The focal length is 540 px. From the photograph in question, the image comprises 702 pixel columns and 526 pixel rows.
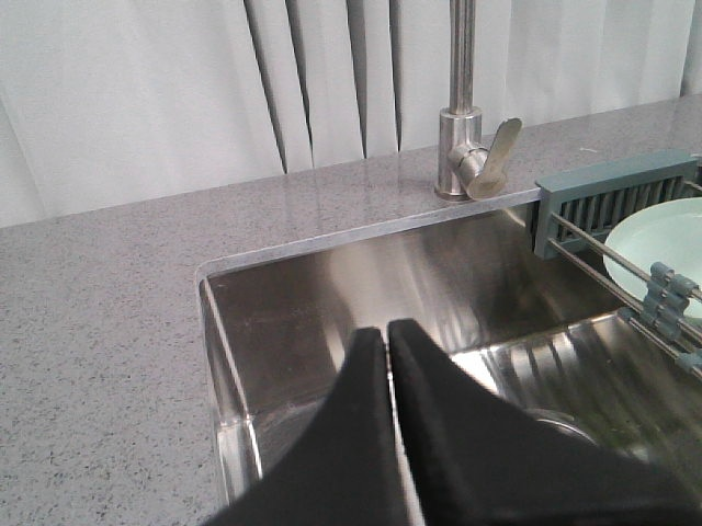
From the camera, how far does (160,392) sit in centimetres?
37.8

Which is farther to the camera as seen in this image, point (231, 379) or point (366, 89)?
point (366, 89)

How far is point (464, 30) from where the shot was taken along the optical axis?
0.509m

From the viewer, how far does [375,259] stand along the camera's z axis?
56.0 centimetres

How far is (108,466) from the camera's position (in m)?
0.329

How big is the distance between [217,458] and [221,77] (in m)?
0.427

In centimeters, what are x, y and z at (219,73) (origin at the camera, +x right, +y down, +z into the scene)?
(-13.5, -18.5, 61.0)

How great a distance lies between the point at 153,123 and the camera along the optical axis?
2.025ft

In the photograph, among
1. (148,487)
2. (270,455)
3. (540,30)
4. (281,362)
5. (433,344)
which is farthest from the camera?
(540,30)

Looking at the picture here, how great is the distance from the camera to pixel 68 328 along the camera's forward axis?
0.449 metres

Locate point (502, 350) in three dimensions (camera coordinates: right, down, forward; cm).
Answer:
(18.5, 12.7, 61.8)

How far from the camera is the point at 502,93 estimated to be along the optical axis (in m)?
0.710

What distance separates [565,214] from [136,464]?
1.577 ft

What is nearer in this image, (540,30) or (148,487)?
(148,487)

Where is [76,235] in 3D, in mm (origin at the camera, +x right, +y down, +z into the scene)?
(-284, -4, 587)

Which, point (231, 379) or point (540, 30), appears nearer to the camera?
point (231, 379)

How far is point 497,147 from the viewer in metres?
0.497

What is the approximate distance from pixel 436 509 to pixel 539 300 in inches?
23.76

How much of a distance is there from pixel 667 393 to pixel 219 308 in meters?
0.432

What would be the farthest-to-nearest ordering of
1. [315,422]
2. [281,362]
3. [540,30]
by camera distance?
[540,30] → [281,362] → [315,422]

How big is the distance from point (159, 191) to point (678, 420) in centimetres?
59.4

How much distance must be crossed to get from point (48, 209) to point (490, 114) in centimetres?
55.8

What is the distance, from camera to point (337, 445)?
0.232ft
